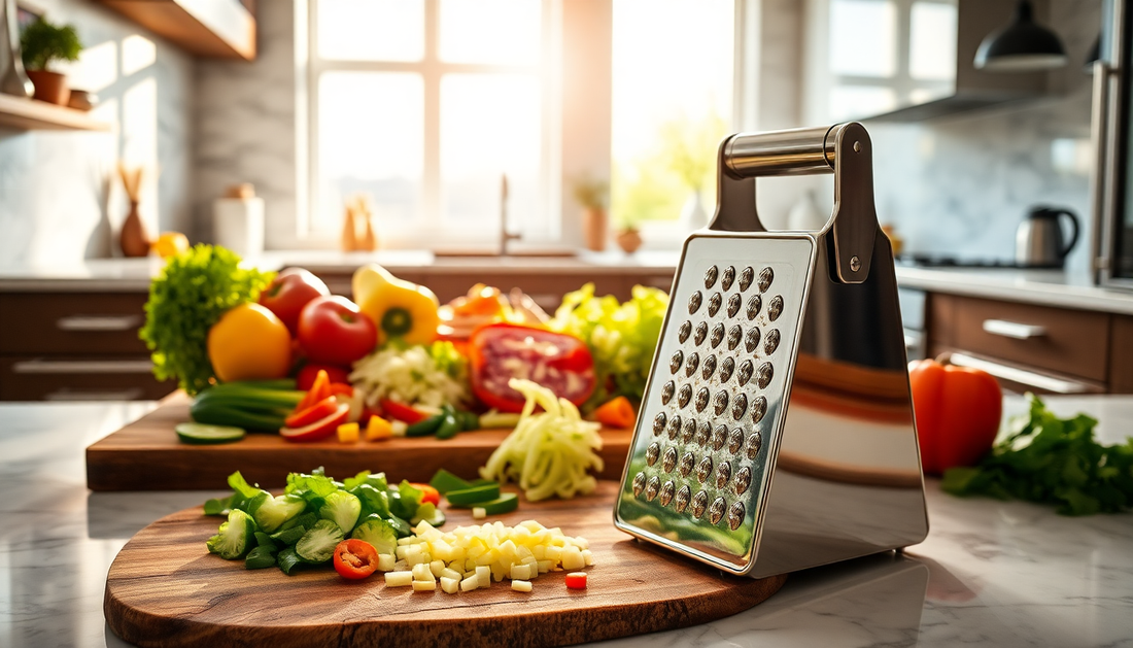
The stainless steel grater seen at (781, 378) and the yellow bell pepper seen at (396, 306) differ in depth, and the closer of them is the stainless steel grater.
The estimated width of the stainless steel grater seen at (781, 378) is 13.2 centimeters.
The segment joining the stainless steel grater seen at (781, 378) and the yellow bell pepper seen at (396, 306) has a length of 51.3 centimeters.
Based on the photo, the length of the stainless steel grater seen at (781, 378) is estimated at 23.4 centimeters.
